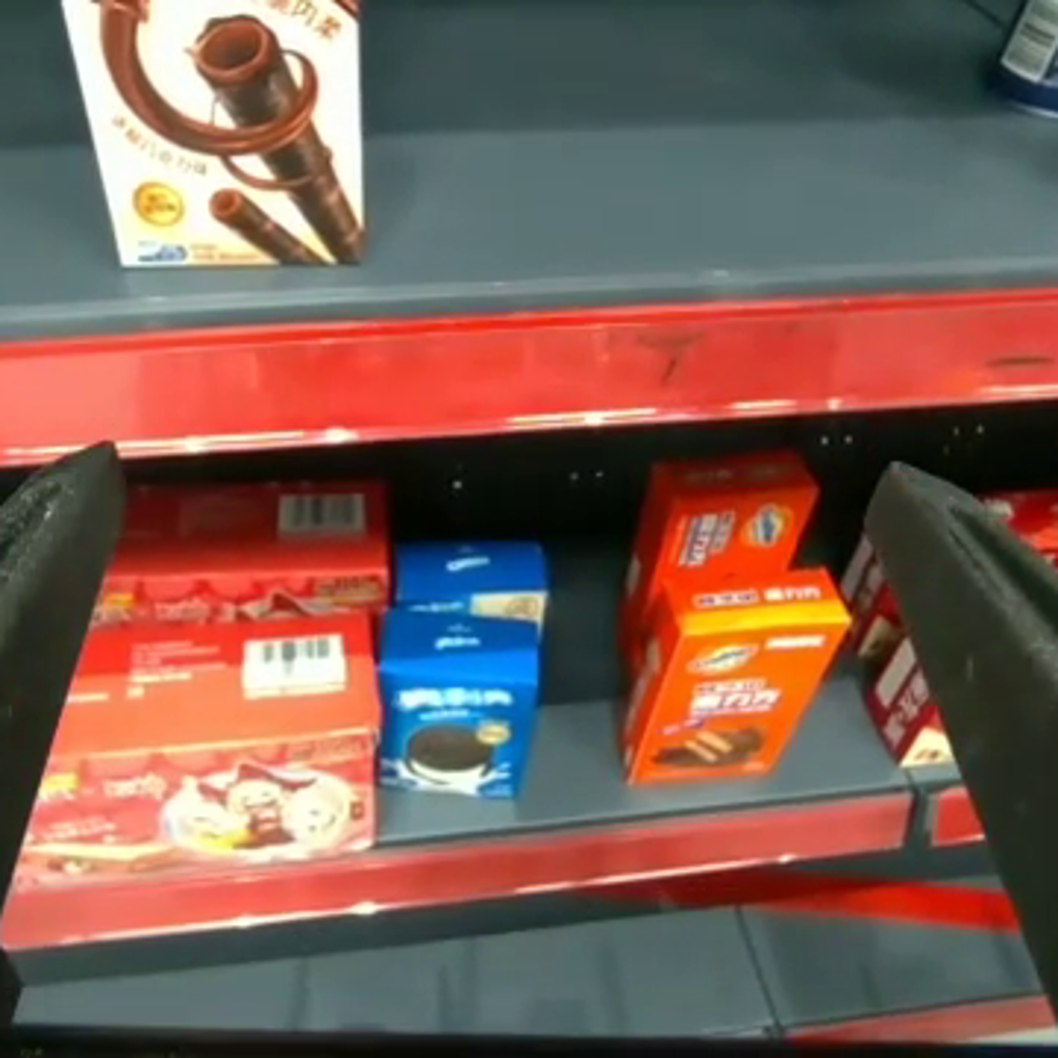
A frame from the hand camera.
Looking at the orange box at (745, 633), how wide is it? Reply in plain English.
I'd estimate 0.113 meters.

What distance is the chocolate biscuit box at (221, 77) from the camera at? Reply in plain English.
Roughly 0.287 meters from the viewpoint.

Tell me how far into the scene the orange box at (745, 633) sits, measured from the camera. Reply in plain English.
Maybe 0.558 meters.

